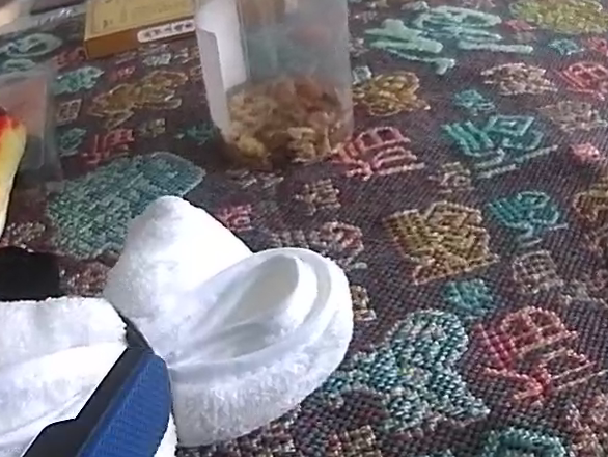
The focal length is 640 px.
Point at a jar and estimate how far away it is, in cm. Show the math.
Position in the image: (279, 47)
Endpoints: (199, 44), (348, 39)
Size in pixels = √((348 − 199)² + (44 − 39)²) = 149 px
Actual size ≈ 8.0 cm
Distance = focal length × actual size / size in pixels = 640 × 8.0 / 149 = 34.4 cm
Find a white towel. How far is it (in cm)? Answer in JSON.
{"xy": [191, 338], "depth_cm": 18.3}
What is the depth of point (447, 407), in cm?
21.9
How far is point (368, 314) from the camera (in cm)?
26.0
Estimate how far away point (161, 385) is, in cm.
10.9
